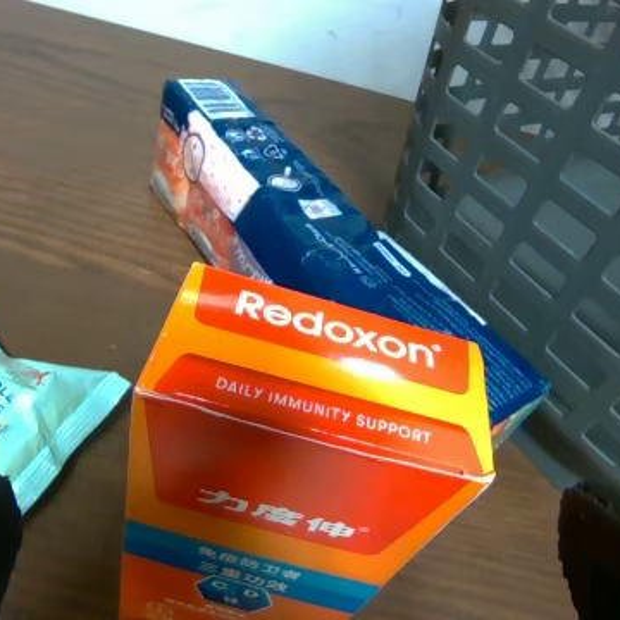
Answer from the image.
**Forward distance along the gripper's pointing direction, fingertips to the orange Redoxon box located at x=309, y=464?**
0.012 m

